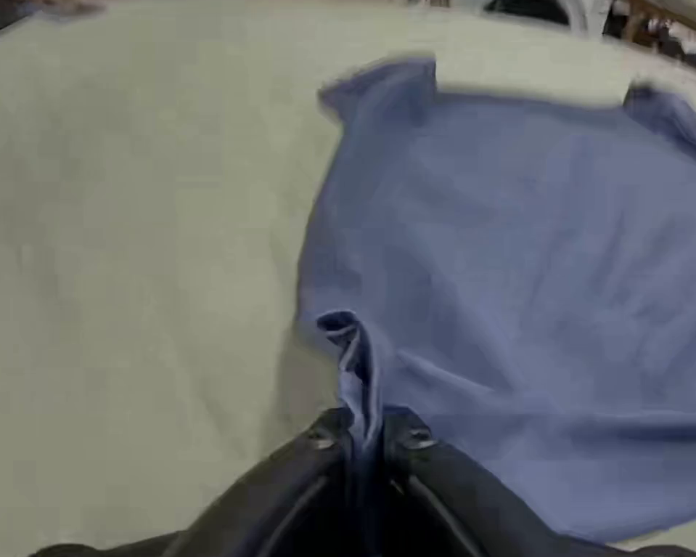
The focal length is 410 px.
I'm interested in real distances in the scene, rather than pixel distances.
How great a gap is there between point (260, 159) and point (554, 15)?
1378 mm

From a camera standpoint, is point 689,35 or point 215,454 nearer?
point 215,454

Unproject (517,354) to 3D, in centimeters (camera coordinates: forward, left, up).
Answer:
(18.5, -8.0, -3.7)

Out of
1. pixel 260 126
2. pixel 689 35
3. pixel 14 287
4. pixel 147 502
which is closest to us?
pixel 147 502

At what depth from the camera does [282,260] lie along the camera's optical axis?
0.228 m

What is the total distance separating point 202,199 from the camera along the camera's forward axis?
267 mm

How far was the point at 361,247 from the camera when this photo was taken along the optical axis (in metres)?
0.222

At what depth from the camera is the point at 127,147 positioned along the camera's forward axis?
0.341 metres

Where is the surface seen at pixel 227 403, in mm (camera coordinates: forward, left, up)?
(172, 52, -55)

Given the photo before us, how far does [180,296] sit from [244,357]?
52 mm

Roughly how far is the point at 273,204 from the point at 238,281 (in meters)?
0.066

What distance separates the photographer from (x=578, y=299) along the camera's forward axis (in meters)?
0.215

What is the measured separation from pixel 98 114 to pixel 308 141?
26.0 cm

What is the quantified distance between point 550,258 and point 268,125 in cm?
28.5

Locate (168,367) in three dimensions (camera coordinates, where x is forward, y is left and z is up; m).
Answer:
(0.184, 0.085, -0.044)

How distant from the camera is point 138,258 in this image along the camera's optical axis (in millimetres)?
251

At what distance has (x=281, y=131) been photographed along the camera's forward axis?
37.0cm

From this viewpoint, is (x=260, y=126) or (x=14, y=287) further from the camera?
(x=260, y=126)

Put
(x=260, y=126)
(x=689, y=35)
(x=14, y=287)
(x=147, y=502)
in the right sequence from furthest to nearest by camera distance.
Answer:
(x=689, y=35) → (x=260, y=126) → (x=14, y=287) → (x=147, y=502)

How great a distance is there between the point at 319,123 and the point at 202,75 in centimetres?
21.3

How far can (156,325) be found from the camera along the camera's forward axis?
7.85 inches

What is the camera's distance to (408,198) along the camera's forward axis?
0.834 feet

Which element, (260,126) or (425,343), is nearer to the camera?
(425,343)
